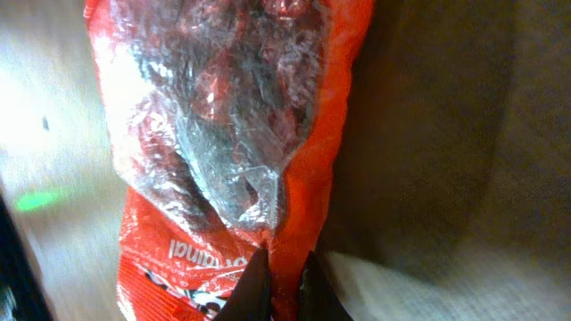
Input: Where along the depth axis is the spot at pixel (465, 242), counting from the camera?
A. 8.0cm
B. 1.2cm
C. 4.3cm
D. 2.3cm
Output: A
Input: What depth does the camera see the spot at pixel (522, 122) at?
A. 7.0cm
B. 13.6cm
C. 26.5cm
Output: A
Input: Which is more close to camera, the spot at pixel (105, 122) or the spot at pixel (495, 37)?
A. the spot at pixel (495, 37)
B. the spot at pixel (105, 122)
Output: A
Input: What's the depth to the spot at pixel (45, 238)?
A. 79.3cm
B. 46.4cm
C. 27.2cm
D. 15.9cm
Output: C
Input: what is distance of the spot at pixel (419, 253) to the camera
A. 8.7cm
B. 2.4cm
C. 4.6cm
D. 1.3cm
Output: A
